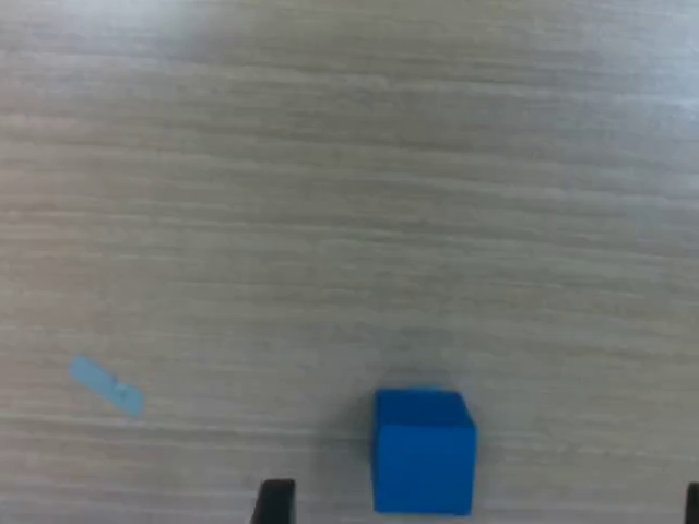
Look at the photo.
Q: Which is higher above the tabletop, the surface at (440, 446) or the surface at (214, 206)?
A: surface at (440, 446)
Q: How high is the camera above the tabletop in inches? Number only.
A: 7.3
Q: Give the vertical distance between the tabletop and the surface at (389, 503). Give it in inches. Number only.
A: 1.0
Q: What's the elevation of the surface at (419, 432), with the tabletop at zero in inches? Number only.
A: 1.0
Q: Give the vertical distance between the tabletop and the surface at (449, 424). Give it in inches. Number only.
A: 0.9
